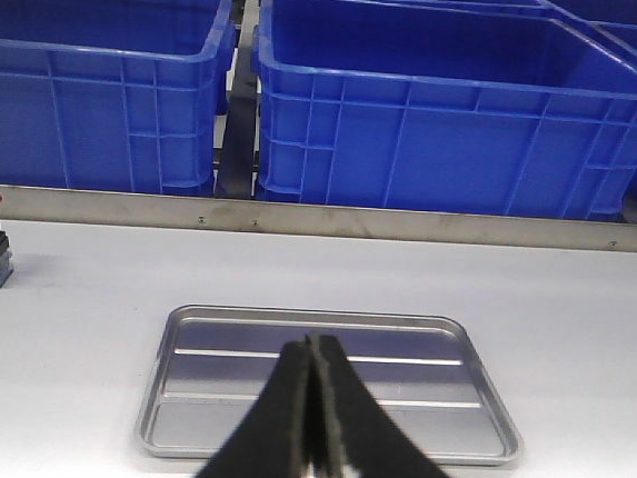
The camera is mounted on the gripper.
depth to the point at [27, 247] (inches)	20.0
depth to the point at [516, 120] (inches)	21.3
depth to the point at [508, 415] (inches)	14.5
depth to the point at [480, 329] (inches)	18.5
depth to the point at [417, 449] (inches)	3.0
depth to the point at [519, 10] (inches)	31.2
